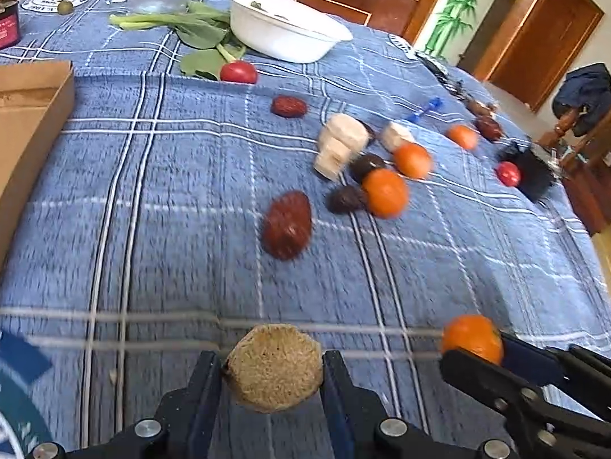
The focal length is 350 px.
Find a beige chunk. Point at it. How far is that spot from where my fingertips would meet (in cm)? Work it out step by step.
Where the fingertips would meet: pixel (270, 360), depth: about 13.1 cm
Beige chunk: pixel (273, 369), depth: about 10.7 cm
Forward = object depth - fingertip depth = 10.7 - 13.1 = -2.4 cm
Right of the fingertips: about 0.1 cm
Down from the fingertips: about -0.3 cm
Total distance = sqrt(forward^2 + right^2 + down^2) = sqrt((-2.4)^2 + 0.1^2 + (-0.3)^2) = 2.4 cm
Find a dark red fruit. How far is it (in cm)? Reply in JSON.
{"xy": [289, 107], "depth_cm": 26.5}
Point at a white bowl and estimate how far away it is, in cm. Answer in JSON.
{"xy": [286, 30], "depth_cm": 28.5}
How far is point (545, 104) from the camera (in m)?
3.232
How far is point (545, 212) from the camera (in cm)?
32.9
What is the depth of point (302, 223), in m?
0.186
